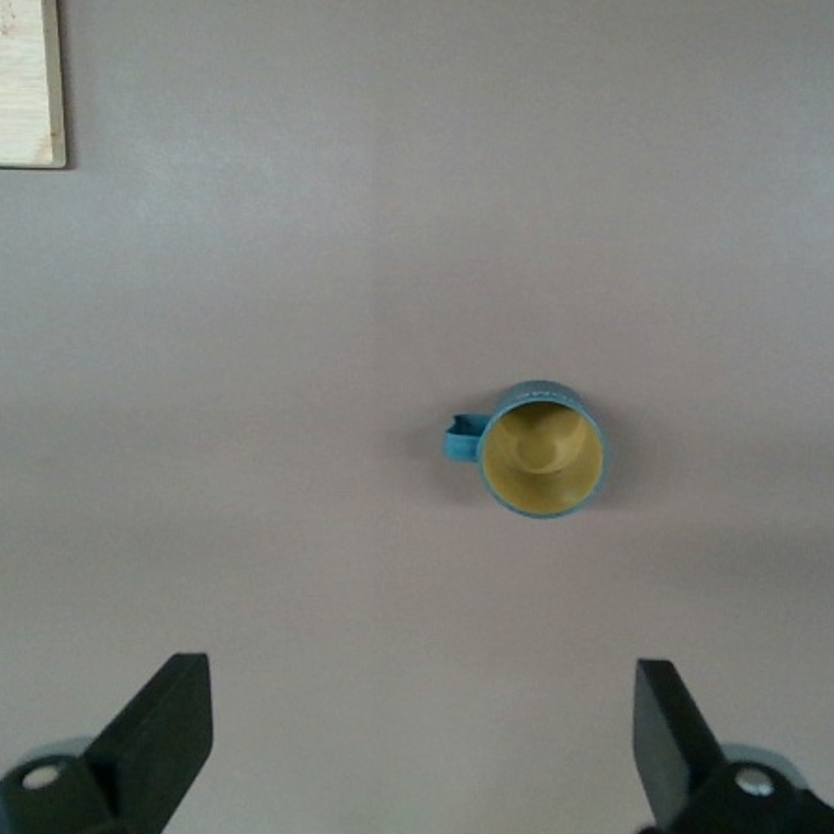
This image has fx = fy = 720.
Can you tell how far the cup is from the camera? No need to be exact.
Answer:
Looks like 55 centimeters.
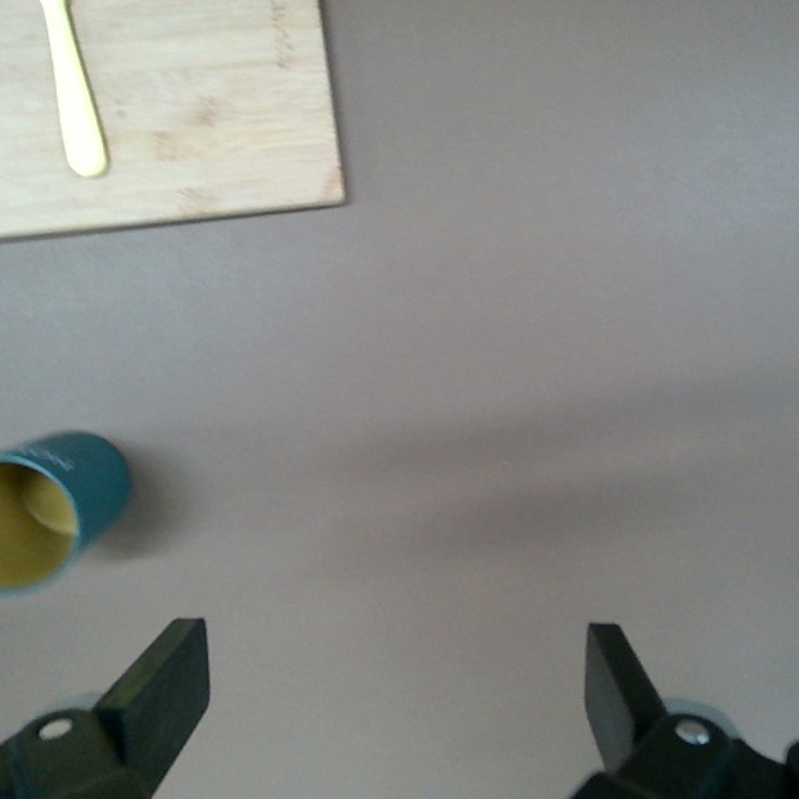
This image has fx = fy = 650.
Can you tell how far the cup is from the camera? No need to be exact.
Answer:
Looks like 43 centimeters.
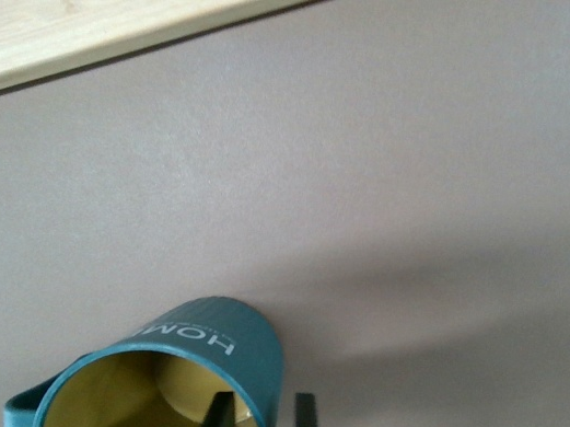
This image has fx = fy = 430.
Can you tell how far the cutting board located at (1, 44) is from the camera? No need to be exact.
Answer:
Looks like 21 centimeters.
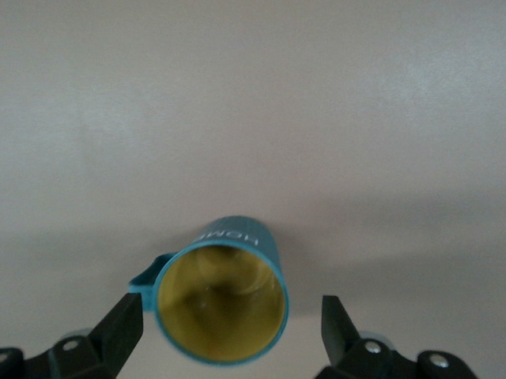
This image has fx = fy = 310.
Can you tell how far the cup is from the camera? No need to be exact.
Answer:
Looks like 27 centimeters.
